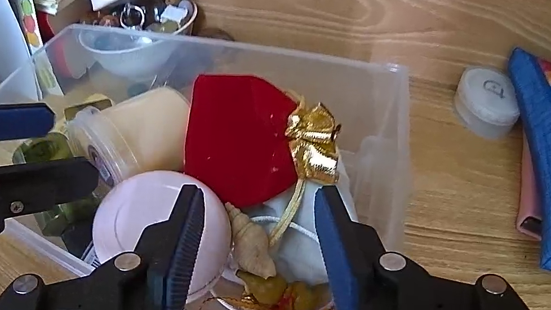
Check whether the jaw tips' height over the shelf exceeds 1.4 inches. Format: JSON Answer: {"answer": true}
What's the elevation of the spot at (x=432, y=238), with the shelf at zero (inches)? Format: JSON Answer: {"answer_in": 0.0}
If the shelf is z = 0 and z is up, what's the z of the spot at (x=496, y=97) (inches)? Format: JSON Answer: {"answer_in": 1.2}
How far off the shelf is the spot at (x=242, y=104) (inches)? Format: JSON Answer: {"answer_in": 2.7}
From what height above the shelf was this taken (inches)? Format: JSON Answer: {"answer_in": 7.5}
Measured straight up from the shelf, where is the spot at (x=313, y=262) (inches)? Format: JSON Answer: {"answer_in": 1.4}
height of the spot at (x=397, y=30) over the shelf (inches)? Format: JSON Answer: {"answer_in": 1.9}
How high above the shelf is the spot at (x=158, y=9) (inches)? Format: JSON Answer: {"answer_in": 2.6}
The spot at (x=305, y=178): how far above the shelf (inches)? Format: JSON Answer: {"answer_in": 2.3}
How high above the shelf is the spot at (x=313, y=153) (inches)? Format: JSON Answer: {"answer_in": 2.7}
